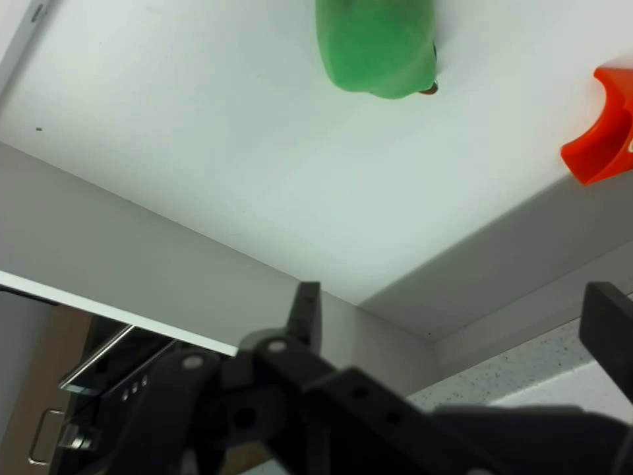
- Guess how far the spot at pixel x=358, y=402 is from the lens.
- Estimated at 8.9 centimetres.
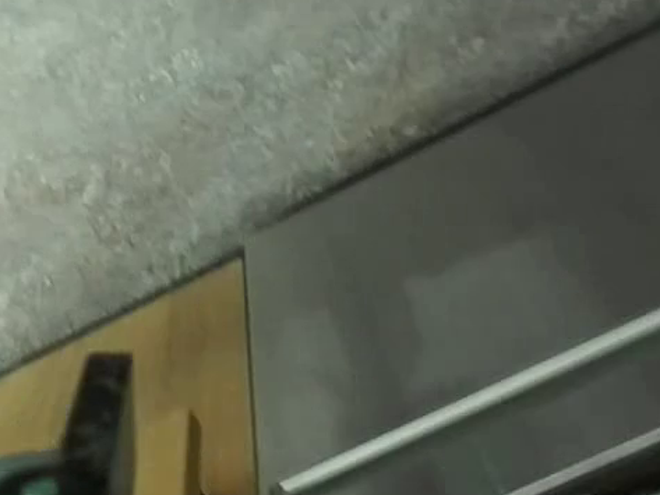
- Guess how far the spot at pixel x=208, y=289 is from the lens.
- Estimated at 120.6 centimetres.
